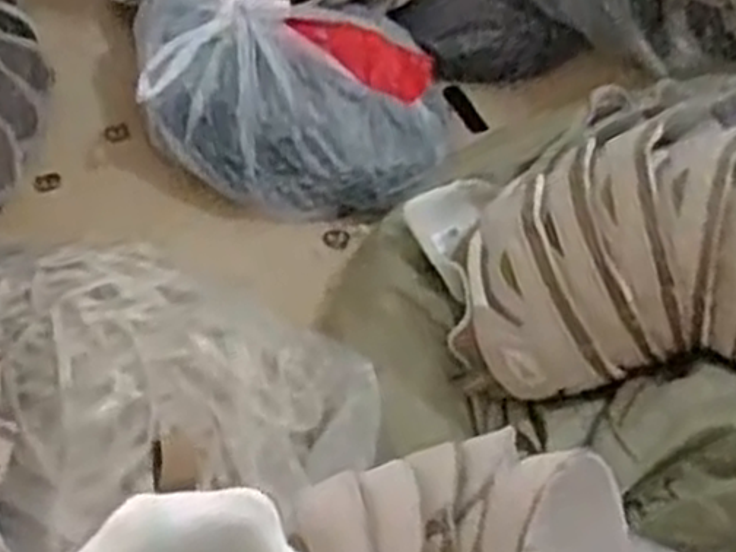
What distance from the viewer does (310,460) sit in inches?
29.61

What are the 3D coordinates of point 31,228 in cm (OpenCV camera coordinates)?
(-27.1, -3.8, 88.9)

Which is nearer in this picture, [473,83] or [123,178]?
[123,178]

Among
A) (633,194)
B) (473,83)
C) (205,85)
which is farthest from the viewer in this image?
(473,83)

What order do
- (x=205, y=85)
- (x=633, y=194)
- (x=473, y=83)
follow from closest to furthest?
(x=633, y=194) < (x=205, y=85) < (x=473, y=83)

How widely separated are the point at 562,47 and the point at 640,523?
503 mm

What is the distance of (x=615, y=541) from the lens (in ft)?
1.95

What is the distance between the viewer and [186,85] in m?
0.90

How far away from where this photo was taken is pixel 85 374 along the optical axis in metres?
0.74

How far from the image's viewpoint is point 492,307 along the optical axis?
0.72 meters

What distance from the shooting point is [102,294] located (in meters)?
0.78

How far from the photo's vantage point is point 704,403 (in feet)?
2.28

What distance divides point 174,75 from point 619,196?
0.39 metres

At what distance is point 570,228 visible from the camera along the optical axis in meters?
0.70

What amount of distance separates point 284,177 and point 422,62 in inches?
6.32

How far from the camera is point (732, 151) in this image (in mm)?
696

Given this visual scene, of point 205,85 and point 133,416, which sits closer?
point 133,416

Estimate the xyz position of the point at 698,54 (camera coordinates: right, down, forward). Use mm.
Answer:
(310, -208, 1067)

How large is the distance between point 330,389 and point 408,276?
3.92 inches

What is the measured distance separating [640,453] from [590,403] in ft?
0.18

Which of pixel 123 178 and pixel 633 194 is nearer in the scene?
pixel 633 194

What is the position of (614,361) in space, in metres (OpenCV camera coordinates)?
(0.156, 0.054, 0.720)

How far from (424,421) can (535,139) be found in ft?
0.99
